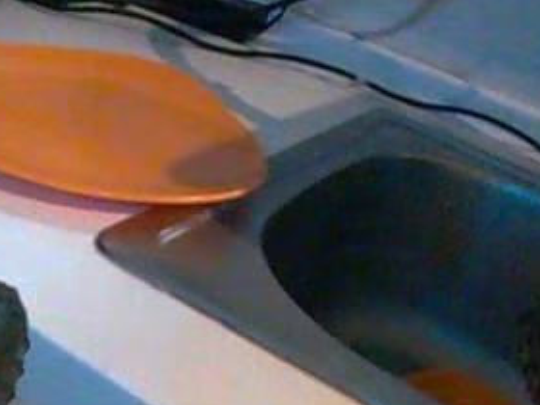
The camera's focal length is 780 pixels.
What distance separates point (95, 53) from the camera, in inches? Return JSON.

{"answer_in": 22.5}

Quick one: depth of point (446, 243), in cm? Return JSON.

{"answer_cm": 66.2}

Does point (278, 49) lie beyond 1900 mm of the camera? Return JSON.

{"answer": false}

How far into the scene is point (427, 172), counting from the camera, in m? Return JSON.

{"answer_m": 0.642}

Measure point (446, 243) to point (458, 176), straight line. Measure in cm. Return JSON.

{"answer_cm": 5.9}

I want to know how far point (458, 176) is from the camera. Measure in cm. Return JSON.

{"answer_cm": 64.6}

